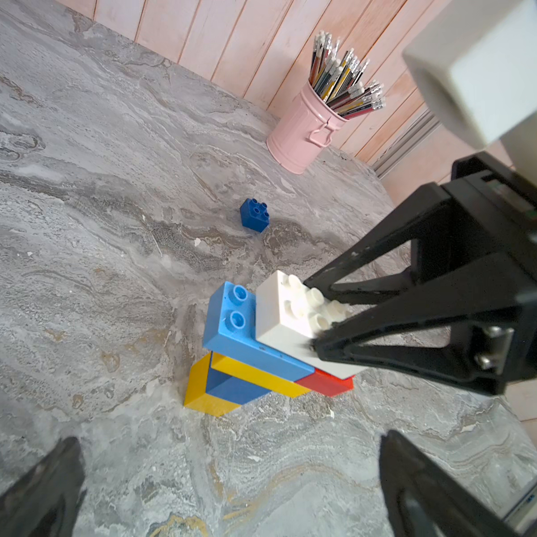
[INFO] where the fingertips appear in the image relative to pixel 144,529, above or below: Above.
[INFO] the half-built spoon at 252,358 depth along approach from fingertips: 5.7 centimeters.
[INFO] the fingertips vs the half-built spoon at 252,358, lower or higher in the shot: Lower.
